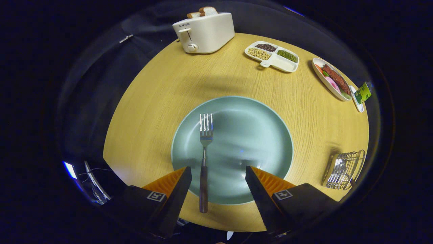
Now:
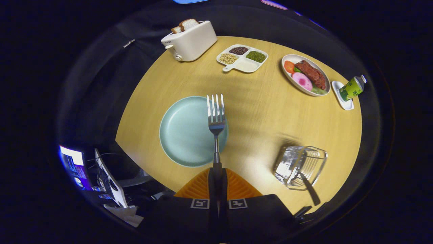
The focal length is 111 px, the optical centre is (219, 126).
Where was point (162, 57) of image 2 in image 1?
[163, 52]
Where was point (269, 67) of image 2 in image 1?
[303, 69]
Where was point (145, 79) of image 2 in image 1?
[141, 76]
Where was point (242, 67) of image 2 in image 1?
[280, 65]
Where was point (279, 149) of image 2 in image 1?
[328, 159]
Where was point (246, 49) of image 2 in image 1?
[273, 47]
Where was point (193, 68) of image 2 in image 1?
[213, 62]
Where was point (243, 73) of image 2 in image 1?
[281, 72]
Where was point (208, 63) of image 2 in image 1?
[233, 57]
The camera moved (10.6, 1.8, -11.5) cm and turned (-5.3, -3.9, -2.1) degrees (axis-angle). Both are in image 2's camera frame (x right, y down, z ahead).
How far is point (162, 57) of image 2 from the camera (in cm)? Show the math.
Match in image 1: (163, 52)
Lens distortion: too large to triangulate
Estimated depth ≈ 43.5 cm
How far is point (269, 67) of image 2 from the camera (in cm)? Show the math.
Match in image 1: (303, 69)
Lens distortion: too large to triangulate
Estimated depth ≈ 30.3 cm
